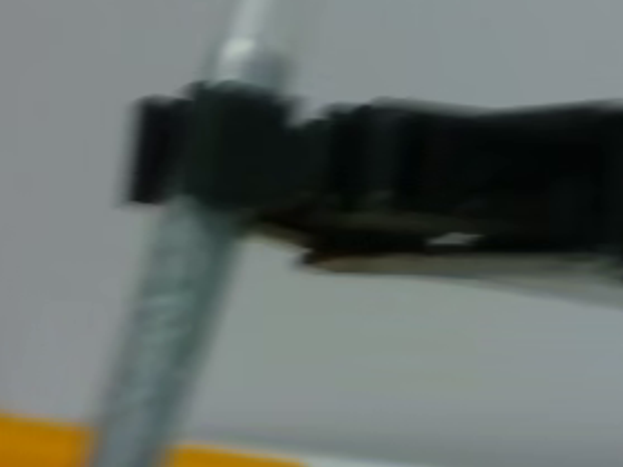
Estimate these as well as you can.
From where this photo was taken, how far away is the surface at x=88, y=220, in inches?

It's about 29.6 in away.

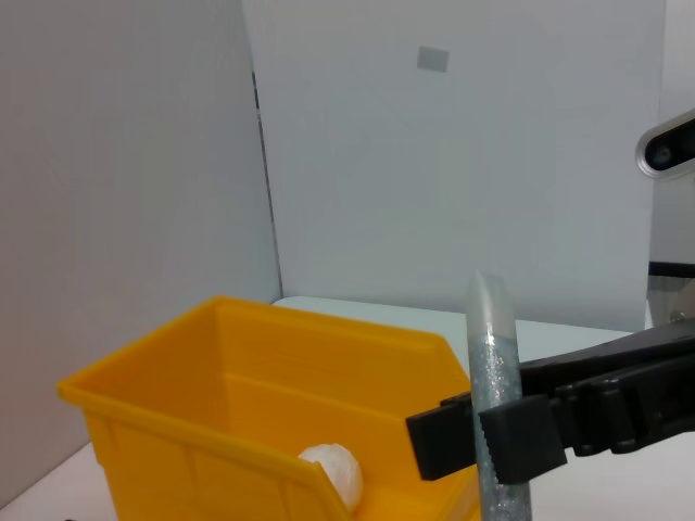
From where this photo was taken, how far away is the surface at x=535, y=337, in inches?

It's about 25.5 in away.

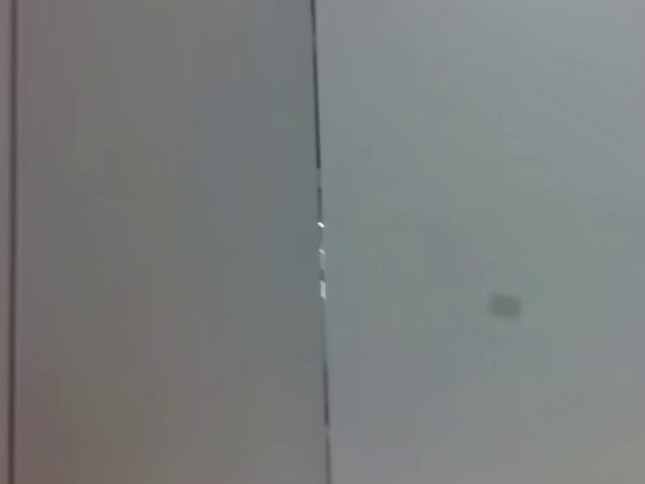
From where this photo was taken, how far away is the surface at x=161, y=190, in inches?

It's about 28.6 in away.

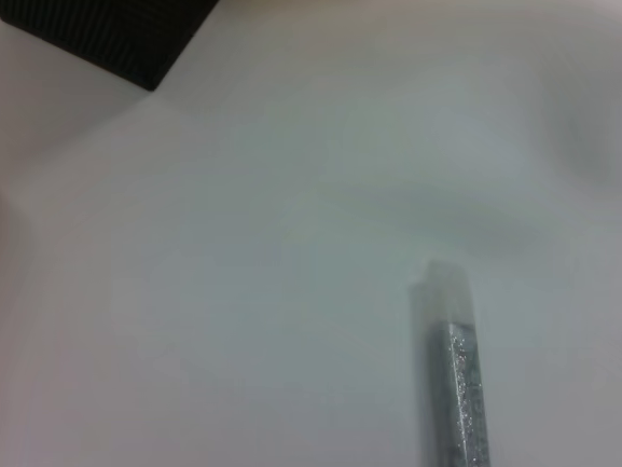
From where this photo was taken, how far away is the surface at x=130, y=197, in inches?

It's about 9.0 in away.

